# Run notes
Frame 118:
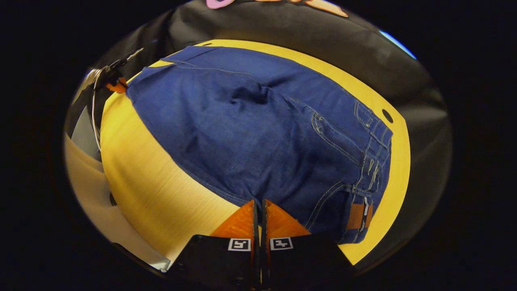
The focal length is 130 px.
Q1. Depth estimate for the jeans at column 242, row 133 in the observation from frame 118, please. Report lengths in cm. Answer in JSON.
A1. {"answer_cm": 18.9}

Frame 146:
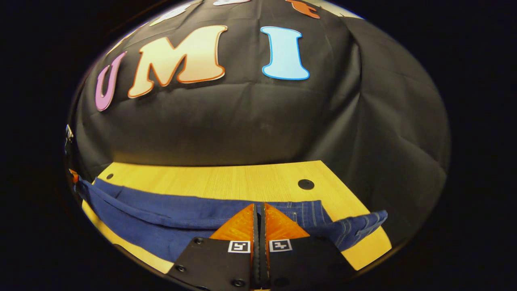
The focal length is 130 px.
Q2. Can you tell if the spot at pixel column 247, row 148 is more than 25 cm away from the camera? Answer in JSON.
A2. {"answer": true}

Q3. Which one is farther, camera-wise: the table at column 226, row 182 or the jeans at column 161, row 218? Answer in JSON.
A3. {"answer": "table"}

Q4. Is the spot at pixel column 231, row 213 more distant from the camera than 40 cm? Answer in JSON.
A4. {"answer": false}

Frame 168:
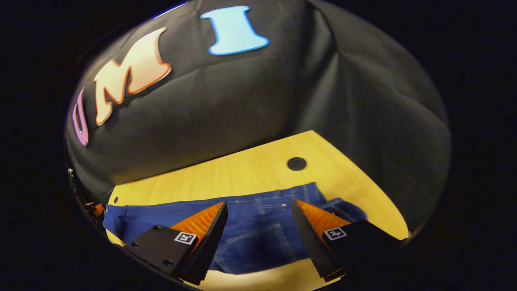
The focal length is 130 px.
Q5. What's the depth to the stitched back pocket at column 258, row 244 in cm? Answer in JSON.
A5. {"answer_cm": 17.7}

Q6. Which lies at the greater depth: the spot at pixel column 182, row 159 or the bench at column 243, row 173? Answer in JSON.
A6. {"answer": "spot at pixel column 182, row 159"}

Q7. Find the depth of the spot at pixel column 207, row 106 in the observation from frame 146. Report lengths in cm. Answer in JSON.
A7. {"answer_cm": 37.6}

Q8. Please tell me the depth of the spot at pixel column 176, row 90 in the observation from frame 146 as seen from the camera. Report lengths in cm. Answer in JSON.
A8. {"answer_cm": 32.2}

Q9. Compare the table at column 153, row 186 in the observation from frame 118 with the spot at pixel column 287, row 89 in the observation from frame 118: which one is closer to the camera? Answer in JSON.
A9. {"answer": "table at column 153, row 186 in the observation from frame 118"}

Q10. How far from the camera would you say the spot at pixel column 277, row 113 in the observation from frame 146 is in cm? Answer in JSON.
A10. {"answer_cm": 44.2}

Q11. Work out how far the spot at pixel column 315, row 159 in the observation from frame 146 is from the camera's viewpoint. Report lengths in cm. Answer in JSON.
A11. {"answer_cm": 59.8}

